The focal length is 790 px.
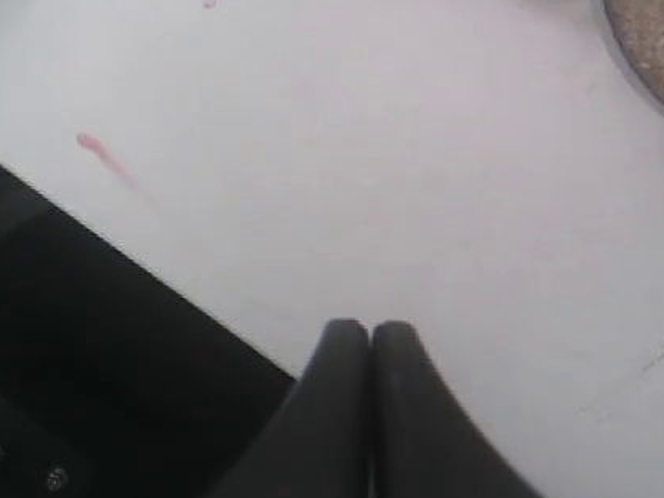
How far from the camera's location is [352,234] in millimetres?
337

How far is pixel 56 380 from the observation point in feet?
1.198

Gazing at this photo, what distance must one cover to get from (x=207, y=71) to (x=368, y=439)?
275mm

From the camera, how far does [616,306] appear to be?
0.326 metres

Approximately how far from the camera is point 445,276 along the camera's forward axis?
1.095 feet

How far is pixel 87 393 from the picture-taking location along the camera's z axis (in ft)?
1.190

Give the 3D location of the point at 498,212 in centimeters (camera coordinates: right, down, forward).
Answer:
(7.0, -1.6, 33.1)

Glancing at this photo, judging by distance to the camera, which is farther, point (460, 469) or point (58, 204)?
point (58, 204)

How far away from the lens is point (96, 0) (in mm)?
349

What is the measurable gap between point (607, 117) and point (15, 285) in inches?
10.89

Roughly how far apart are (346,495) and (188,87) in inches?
11.37

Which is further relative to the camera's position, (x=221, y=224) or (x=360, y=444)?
(x=221, y=224)

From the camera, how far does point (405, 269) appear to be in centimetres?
33.5

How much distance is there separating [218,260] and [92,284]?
0.205 ft

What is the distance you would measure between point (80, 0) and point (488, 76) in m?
0.182

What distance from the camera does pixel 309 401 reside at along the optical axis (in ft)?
0.332

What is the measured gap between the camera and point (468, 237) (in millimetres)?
332

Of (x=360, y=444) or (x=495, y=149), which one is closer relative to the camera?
(x=360, y=444)

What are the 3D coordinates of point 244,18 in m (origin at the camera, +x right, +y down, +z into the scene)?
(-0.038, -0.100, 0.340)

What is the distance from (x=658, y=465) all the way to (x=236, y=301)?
18.7 centimetres

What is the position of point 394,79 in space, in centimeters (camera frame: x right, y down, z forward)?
(2.7, -7.3, 33.4)
